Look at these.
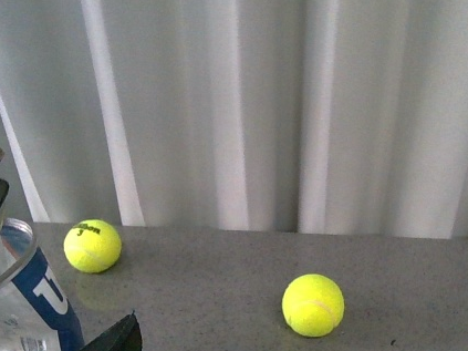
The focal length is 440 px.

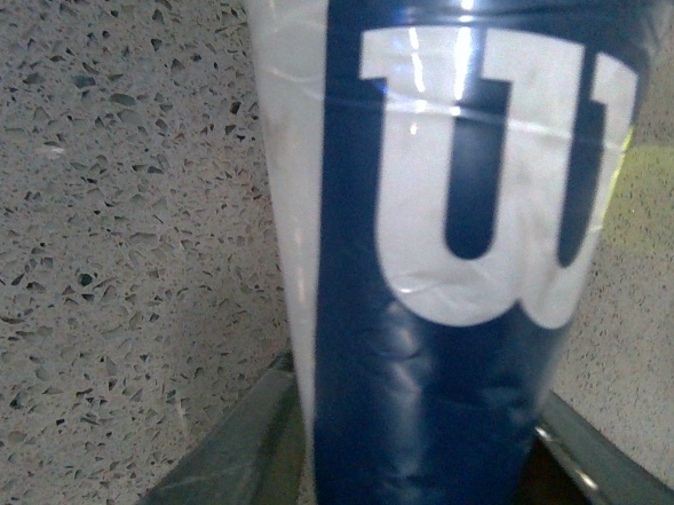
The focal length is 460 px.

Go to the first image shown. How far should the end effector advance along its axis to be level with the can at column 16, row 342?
4.6in
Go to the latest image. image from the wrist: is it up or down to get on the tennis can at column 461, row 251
up
